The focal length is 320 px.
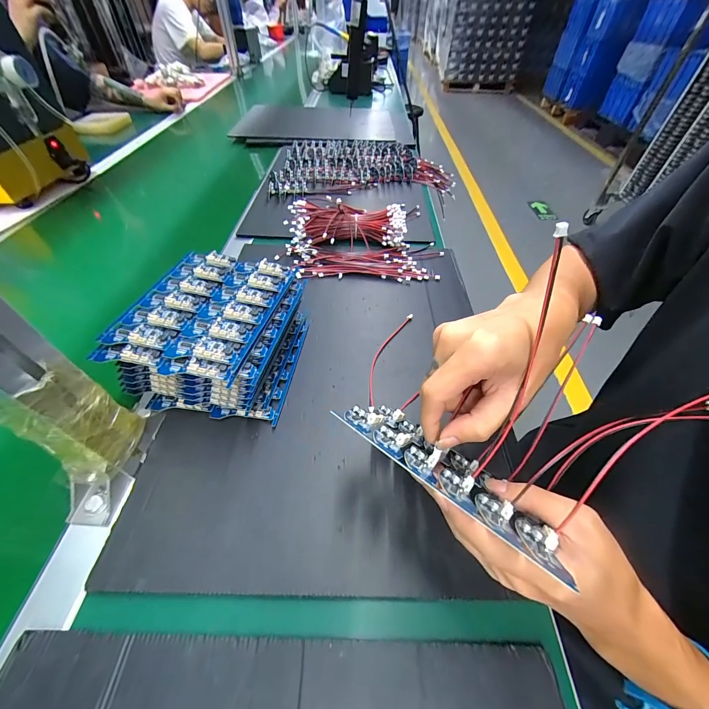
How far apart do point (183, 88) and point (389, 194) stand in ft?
3.94

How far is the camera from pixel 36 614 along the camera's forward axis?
0.23 meters

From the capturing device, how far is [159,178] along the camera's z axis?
1156mm

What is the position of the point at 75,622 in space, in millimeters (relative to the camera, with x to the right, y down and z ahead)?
(-197, 189, 223)

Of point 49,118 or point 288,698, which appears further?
point 49,118

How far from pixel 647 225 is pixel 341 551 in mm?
361

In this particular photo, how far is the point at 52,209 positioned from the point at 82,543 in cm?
79.1

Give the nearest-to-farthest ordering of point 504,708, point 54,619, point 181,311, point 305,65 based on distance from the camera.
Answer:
1. point 504,708
2. point 54,619
3. point 181,311
4. point 305,65

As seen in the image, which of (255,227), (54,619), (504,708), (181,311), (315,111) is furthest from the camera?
(315,111)

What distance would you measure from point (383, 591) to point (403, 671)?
44 millimetres

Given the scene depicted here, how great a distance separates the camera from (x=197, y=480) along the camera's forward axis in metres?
0.29

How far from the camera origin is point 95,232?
2.603 feet

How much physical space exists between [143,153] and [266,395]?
47.76 inches

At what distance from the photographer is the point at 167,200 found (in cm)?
119.8

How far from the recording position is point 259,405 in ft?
1.09

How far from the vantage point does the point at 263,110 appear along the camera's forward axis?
114.7 cm

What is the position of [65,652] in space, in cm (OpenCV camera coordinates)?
(-19.5, 20.0, 21.3)

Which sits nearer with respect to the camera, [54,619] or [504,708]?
[504,708]

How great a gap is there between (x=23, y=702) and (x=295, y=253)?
51.8 centimetres

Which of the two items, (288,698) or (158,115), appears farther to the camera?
(158,115)

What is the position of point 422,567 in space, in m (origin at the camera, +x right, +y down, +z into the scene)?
(0.053, 0.166, 0.246)

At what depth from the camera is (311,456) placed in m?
0.30

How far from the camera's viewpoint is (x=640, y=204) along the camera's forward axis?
0.27 m
